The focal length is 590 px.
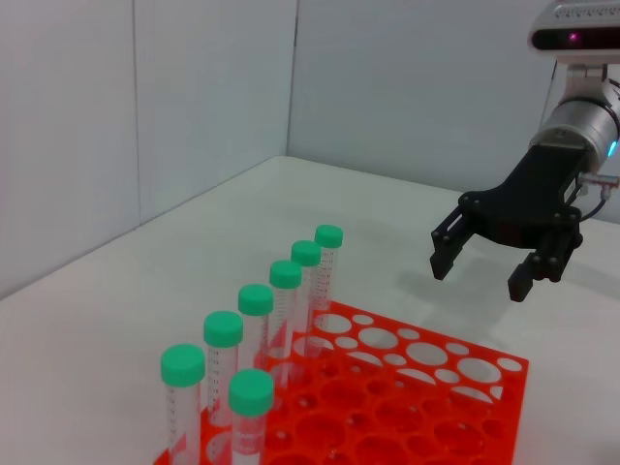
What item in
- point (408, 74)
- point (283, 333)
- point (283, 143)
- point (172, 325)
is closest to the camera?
point (283, 333)

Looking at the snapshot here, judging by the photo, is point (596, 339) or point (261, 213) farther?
point (261, 213)

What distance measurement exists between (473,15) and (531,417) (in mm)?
604

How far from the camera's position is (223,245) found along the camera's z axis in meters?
0.67

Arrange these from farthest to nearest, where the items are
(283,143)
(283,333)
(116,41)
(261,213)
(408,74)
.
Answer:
(283,143)
(408,74)
(261,213)
(116,41)
(283,333)

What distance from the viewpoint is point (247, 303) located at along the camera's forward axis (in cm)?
34.4

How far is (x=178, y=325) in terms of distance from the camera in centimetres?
51.6

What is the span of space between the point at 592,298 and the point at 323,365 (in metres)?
0.38

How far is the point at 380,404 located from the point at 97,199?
15.40 inches

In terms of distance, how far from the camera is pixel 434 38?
87.8cm

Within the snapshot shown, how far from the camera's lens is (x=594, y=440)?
1.430ft

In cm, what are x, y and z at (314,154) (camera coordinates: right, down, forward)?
(1.9, -14.0, 102.1)

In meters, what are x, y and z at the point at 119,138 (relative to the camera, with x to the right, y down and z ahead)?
(-0.194, -0.103, 0.628)

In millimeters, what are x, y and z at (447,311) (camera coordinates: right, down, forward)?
(141, 75, 583)

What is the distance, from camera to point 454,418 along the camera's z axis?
1.173ft

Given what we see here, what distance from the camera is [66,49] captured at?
20.97 inches

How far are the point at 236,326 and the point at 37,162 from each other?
322 mm

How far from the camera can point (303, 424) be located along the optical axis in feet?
1.15

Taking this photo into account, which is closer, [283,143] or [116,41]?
[116,41]

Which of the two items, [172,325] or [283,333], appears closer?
[283,333]

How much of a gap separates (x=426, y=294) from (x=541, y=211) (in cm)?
17.2

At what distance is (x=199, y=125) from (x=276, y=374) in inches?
17.75

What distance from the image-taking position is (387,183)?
36.57 inches
